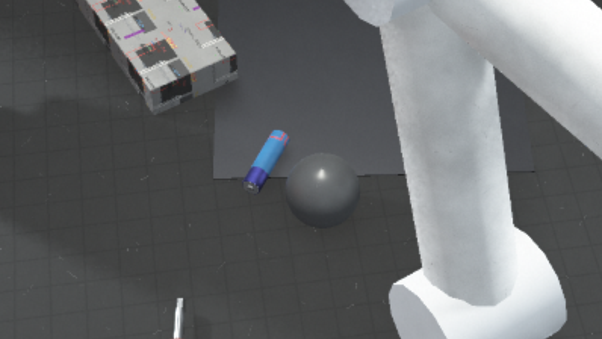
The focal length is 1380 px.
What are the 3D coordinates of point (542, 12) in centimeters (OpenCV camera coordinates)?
(13.9, -9.0, 78.5)

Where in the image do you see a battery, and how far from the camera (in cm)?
(265,162), 126.5 cm

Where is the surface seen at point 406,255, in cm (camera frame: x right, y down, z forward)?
(9.4, 7.6, 122.3)

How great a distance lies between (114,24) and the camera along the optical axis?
1346 mm

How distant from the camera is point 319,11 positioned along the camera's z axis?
140.6cm

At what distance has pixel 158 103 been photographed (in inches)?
51.73

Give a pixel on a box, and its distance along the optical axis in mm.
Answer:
(155, 29), 1342 mm

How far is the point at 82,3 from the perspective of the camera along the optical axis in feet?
4.554

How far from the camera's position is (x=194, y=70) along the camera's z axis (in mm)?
1309

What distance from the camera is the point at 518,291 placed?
96.3cm

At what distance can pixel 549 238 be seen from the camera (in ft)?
4.039

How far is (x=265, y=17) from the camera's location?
4.598ft
